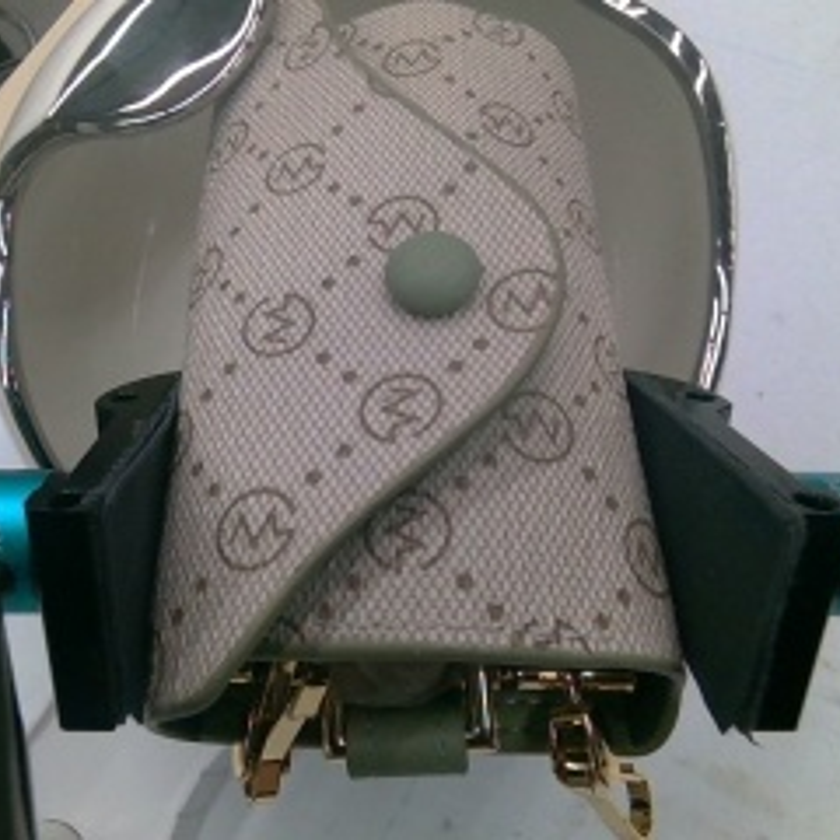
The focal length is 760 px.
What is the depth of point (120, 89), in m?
0.111
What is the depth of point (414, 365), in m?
0.073
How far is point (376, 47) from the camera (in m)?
0.102
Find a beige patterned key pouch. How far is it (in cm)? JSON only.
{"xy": [414, 579], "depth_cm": 6.8}
